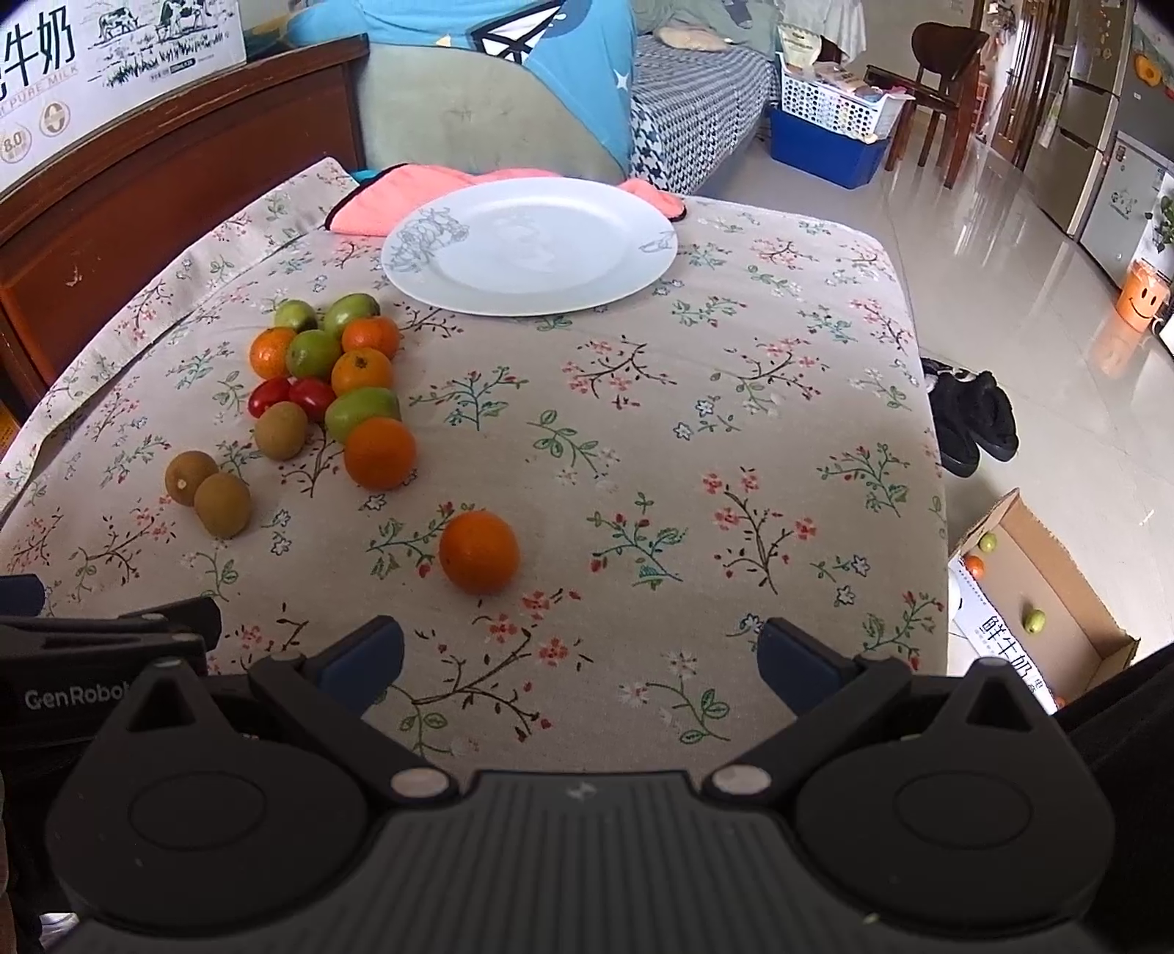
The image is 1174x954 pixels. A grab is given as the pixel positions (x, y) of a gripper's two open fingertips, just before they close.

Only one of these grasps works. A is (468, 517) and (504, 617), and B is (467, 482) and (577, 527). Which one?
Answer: A

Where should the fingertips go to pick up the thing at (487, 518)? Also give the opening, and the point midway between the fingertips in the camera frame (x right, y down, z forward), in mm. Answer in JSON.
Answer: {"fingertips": [[418, 580], [545, 550]], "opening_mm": 50, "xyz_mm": [-36, 27, 203]}

